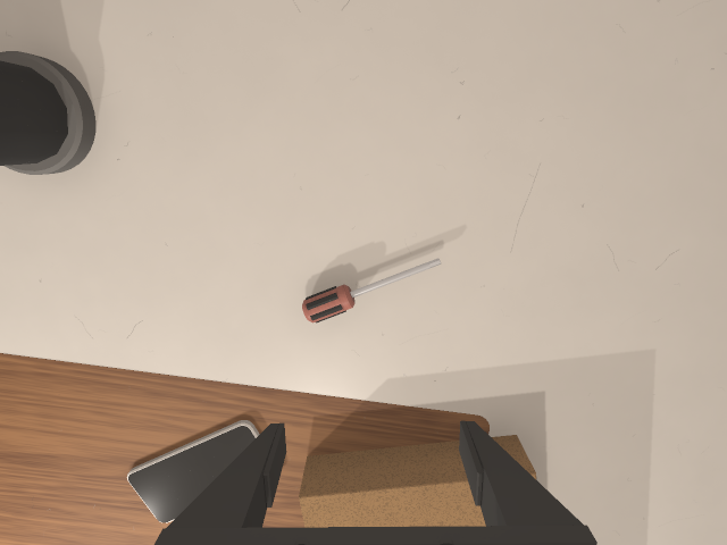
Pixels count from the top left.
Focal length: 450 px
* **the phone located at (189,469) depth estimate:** 442 millimeters
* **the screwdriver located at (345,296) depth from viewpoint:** 377 millimeters
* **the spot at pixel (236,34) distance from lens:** 344 millimeters
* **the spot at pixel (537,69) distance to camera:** 348 millimeters
